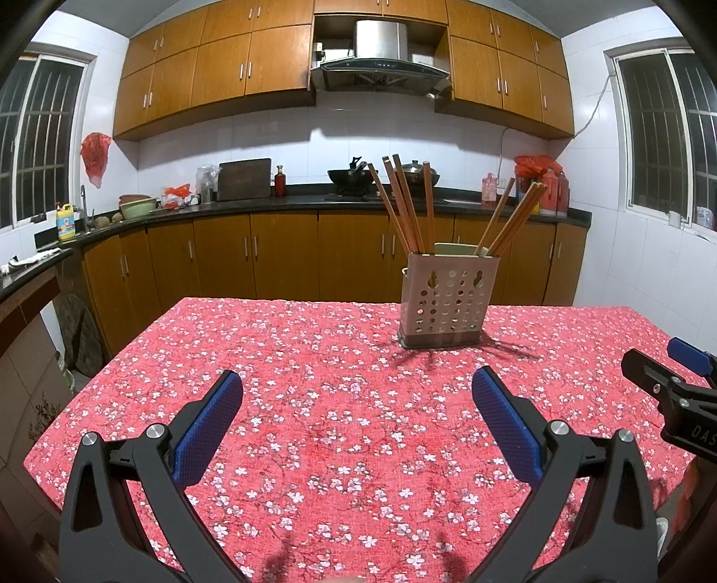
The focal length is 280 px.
**Any idea how far point 146,173 is from point 518,167 (millimeters)?**
3161

**What's the depth to point 490,414 (millimeters)?**
83

**what is the distance from camera to point 146,173 minus the distance to point 423,379
Measure in millimeters.**
1400

**What's the depth of point 518,167 in this frame (millimeters)?**
1807

